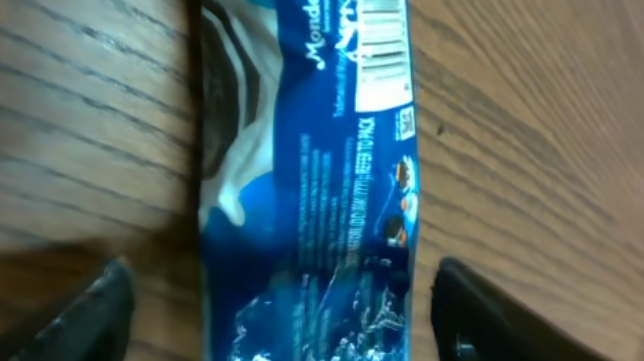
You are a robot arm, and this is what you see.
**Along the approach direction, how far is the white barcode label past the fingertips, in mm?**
~17 mm.

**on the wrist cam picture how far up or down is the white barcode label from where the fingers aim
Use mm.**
Up by 55 mm.

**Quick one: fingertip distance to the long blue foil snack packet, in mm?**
~31 mm.

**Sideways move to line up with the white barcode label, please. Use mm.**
Right by 20 mm.

